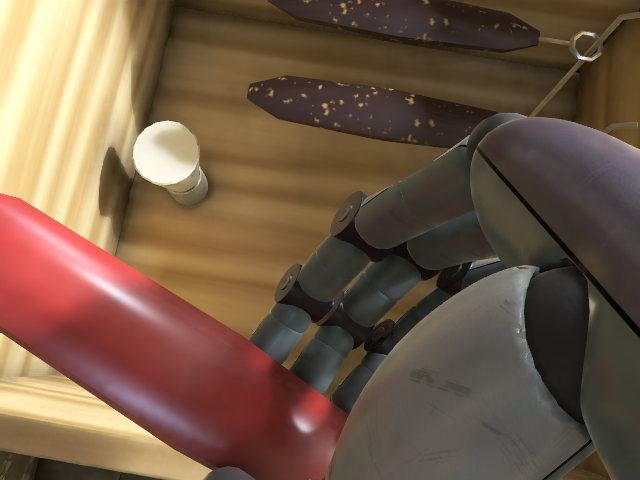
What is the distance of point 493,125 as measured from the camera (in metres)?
0.128

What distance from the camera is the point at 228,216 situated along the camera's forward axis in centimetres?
57.1

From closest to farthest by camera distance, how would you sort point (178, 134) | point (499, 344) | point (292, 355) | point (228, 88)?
1. point (499, 344)
2. point (178, 134)
3. point (292, 355)
4. point (228, 88)

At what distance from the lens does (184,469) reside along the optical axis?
0.254 m

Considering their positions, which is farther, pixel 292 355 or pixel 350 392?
pixel 292 355

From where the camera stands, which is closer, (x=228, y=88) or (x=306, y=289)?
(x=306, y=289)

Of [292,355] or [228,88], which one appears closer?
[292,355]

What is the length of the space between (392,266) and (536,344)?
0.109 metres

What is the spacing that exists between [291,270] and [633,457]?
135mm

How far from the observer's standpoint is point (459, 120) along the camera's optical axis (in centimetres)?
42.8

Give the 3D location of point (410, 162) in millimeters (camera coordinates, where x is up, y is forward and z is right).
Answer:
(75, 585, 88)

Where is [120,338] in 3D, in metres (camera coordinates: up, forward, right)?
(-0.026, 0.162, -0.053)

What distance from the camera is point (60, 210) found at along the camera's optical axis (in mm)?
437

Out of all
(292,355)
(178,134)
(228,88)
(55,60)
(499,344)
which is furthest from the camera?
(228,88)

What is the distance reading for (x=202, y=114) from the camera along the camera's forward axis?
591 millimetres

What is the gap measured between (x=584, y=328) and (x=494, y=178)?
1.53 inches

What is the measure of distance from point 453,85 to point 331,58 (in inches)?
4.91

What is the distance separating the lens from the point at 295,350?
0.548 meters

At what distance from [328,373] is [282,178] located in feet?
1.317

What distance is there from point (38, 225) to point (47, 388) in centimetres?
24.8

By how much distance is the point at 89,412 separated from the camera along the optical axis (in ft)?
0.999

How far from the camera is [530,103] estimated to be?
23.61 inches

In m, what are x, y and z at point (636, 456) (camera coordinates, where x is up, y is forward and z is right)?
(-0.023, 0.064, 0.034)
